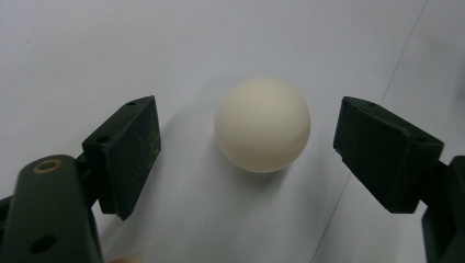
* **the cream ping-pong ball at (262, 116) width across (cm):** 3.7
